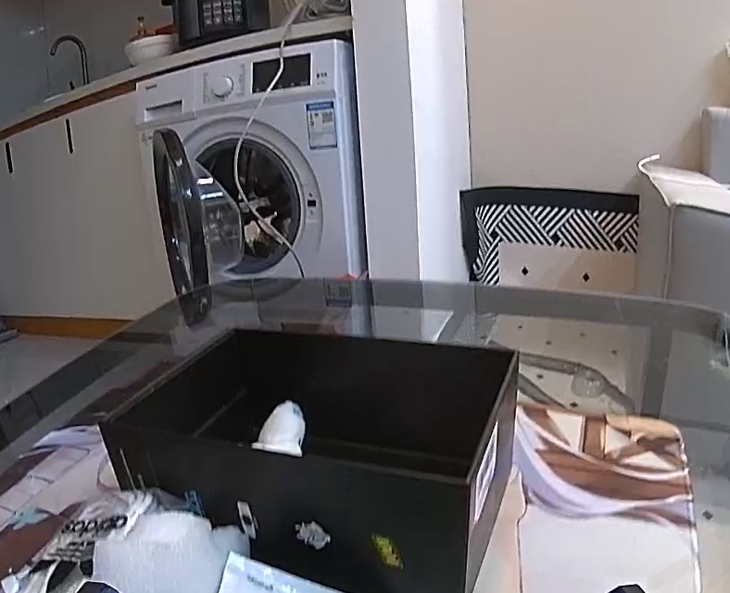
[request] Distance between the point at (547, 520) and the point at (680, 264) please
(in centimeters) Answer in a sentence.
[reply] The real-world distance between the point at (547, 520) and the point at (680, 264) is approximately 76.5 cm.
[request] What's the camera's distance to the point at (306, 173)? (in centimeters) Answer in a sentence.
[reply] The depth of the point at (306, 173) is 131.6 cm.
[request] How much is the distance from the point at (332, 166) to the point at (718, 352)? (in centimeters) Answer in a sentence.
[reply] The distance separating the point at (332, 166) and the point at (718, 352) is roughly 96.3 cm.
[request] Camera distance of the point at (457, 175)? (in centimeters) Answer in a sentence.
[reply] In this image, the depth of the point at (457, 175) is roughly 158.7 cm.
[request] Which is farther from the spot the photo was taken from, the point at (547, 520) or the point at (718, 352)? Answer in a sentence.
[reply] Depth comparison of the point at (547, 520) and the point at (718, 352): the farther is the point at (718, 352).
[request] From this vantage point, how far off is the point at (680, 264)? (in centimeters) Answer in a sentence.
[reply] The photo places the point at (680, 264) at a depth of 86.3 cm.
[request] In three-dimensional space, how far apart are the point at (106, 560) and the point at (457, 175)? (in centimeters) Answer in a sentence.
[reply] The point at (106, 560) and the point at (457, 175) are 154.1 cm apart.
